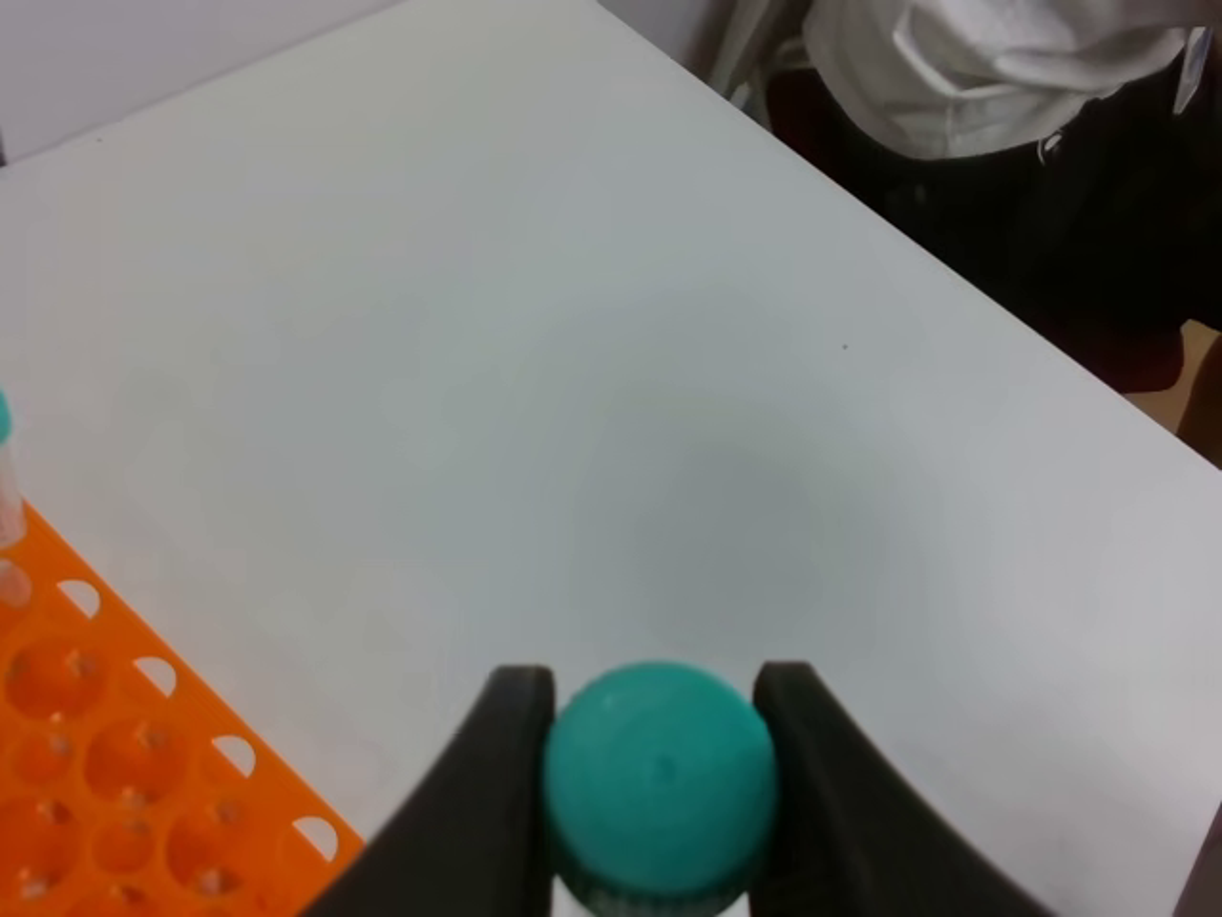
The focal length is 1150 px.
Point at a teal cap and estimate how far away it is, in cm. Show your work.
Pixel: (659, 763)
Edge pixels: (545, 788), (776, 788)
Span in pixels = 776 - 545 = 231 px
Real span ≈ 2.0 cm
Depth = focal length * real span / span in pixels = 1150 * 2.0 / 231 = 10.0 cm
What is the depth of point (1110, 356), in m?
0.845
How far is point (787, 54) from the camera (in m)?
0.852
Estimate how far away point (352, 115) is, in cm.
54.7
